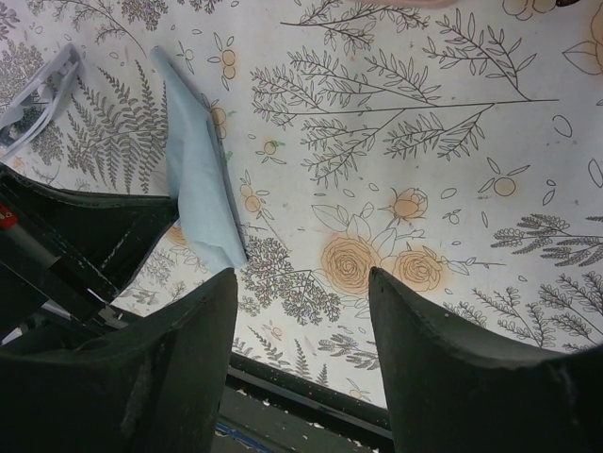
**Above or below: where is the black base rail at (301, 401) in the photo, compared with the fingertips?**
below

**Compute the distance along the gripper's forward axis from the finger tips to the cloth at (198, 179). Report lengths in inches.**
4.4

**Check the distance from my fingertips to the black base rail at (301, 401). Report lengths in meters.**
0.200

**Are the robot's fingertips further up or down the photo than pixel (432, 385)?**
up

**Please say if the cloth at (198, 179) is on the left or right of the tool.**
left

